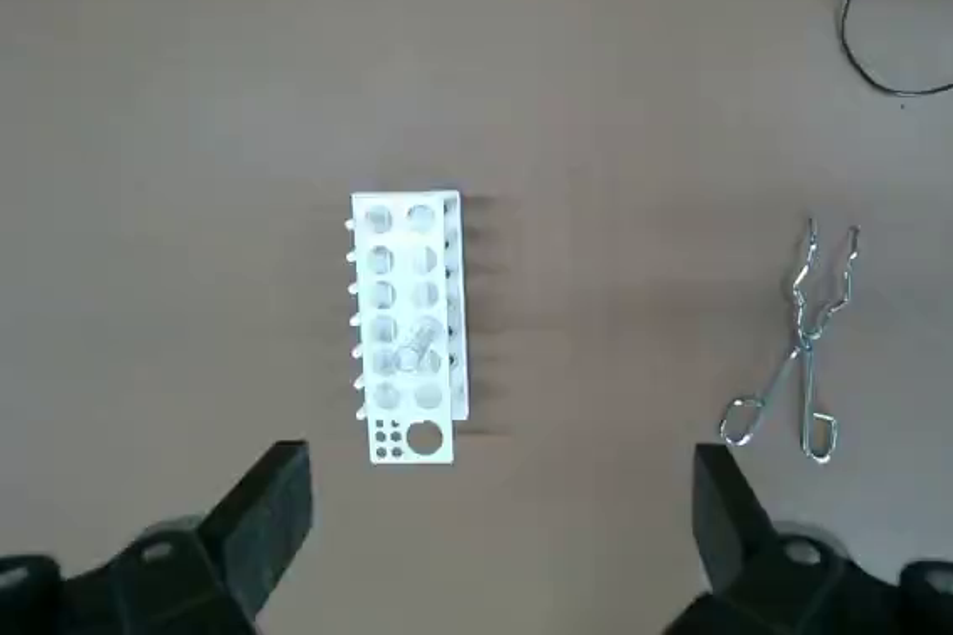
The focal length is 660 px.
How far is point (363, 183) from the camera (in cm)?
60.9
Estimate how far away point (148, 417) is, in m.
0.643
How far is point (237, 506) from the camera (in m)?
0.111
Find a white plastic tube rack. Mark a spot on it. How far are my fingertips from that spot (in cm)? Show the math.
Where the fingertips would meet: at (506, 452), depth ≈ 15.6 cm
White plastic tube rack: at (409, 326), depth ≈ 52.6 cm
Ahead = object depth - fingertip depth = 52.6 - 15.6 = 37.0 cm
Right of the fingertips ≈ -9.8 cm
Down from the fingertips ≈ 1.8 cm
Total distance = √(ahead² + right² + down²) = √(37.0² + (-9.8)² + 1.8²) = 38.3 cm
